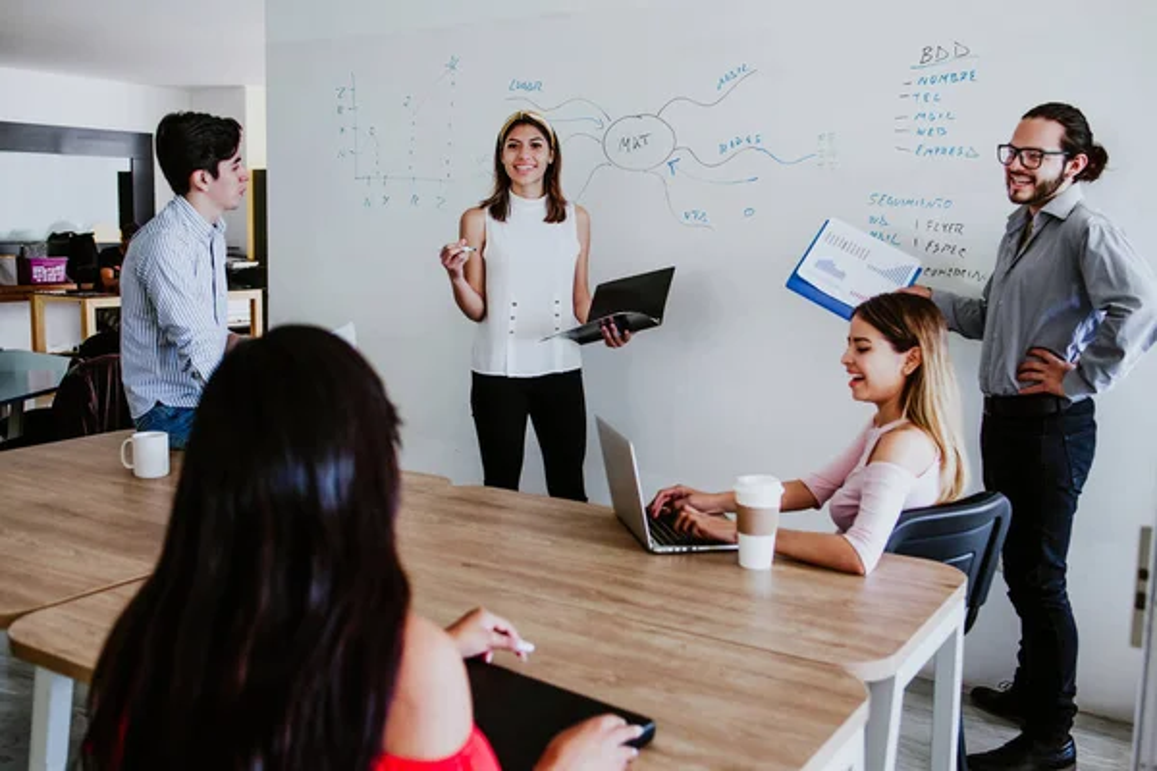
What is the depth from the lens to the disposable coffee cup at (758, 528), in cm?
173.8
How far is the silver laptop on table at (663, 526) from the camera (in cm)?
188.6
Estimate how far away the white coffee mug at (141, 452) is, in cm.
226.6
